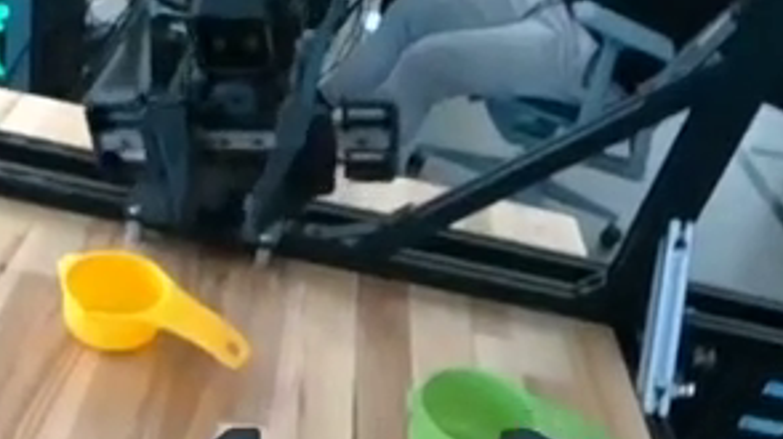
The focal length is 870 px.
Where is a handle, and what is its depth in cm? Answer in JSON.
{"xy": [185, 315], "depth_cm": 57.5}
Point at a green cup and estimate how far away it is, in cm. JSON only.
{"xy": [470, 405], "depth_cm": 57.5}
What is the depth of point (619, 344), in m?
0.733
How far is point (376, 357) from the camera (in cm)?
65.0
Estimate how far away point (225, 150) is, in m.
0.508
